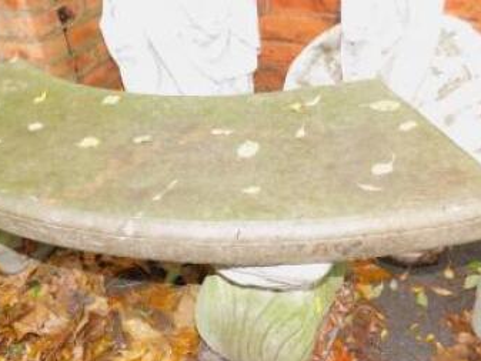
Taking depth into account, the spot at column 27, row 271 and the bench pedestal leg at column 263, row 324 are 755mm apart.
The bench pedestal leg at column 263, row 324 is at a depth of 1194mm.
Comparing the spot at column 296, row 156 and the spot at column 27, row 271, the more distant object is the spot at column 27, row 271.
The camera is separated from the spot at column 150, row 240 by 1003mm.
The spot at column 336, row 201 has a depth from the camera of 980mm.
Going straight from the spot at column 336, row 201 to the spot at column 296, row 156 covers 133mm.
